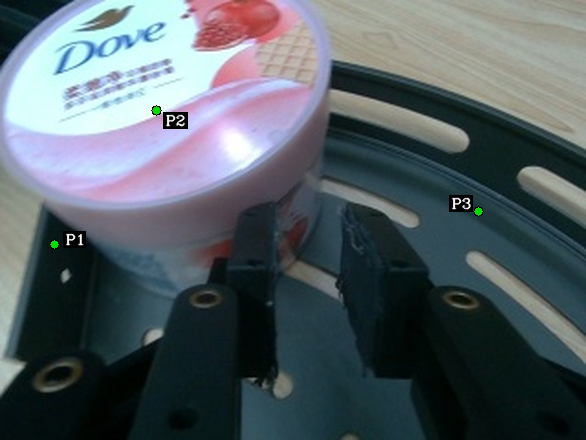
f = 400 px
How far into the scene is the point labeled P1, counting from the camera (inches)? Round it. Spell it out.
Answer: five inches
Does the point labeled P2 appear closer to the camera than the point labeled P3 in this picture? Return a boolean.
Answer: true
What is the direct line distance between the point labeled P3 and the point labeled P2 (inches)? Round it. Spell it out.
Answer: five inches
